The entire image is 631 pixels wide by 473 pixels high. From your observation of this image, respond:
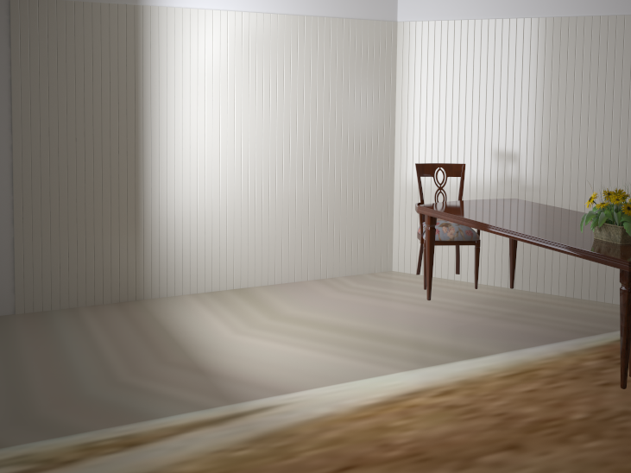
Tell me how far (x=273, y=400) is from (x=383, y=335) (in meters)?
1.09

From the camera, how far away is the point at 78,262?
5032 mm

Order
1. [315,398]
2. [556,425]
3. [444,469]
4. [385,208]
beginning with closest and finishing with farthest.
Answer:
[444,469] < [556,425] < [315,398] < [385,208]

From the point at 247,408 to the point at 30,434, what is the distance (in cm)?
89

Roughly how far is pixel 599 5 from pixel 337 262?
2635mm

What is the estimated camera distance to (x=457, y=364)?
4.08m

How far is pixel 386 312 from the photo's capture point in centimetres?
498

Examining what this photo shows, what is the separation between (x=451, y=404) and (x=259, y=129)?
2.57 metres

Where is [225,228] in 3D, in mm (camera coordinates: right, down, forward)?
(-626, -62, 5417)

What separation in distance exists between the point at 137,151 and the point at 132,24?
826mm

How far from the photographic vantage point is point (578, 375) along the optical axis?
393 centimetres

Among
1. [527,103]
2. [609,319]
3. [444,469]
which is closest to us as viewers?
[444,469]

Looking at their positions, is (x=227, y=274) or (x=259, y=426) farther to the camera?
(x=227, y=274)

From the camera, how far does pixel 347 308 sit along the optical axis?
16.6ft

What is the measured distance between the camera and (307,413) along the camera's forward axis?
3497mm

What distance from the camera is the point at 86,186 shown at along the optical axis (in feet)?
16.3

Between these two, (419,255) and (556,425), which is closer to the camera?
(556,425)

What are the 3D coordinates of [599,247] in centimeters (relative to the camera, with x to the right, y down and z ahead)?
(124, 5, 330)

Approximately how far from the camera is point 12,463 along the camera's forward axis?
10.1ft

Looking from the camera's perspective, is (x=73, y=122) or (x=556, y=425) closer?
(x=556, y=425)

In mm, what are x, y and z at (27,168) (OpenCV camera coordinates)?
(-1775, -423, 4789)

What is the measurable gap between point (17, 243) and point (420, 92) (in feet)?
9.79

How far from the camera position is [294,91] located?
5446 millimetres
